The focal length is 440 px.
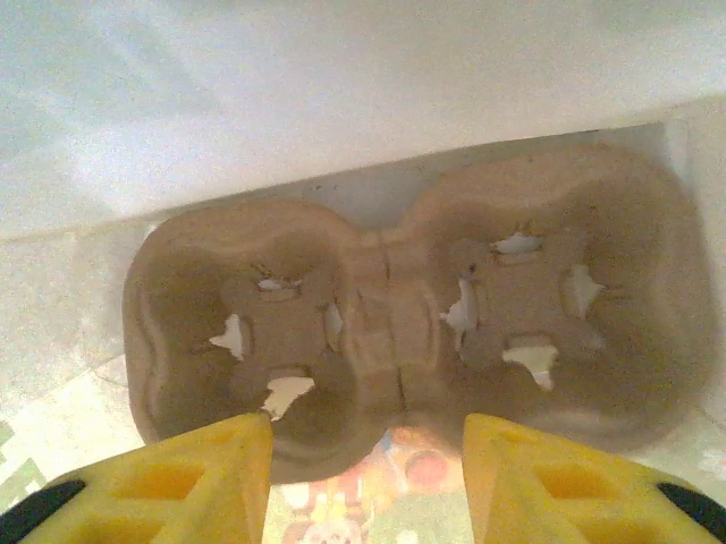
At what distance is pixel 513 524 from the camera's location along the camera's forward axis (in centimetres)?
6.4

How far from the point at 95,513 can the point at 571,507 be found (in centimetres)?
6.2

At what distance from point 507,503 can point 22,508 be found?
0.220 feet

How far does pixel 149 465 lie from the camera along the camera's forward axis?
0.07 m

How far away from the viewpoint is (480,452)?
81 millimetres

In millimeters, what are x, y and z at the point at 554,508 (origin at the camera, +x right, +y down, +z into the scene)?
(24, 31, 58)

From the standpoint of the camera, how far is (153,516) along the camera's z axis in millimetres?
57

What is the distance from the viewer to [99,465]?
6.9 cm

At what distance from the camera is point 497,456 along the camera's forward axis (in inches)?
2.85

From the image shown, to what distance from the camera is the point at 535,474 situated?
0.07m

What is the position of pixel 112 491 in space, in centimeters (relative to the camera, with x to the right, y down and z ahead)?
(-3.6, 3.2, 6.2)

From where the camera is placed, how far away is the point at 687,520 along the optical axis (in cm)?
5.5

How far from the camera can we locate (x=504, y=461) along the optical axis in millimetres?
70

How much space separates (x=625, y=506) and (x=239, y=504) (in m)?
0.06

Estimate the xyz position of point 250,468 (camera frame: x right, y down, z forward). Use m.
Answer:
(-0.020, 0.035, 0.076)
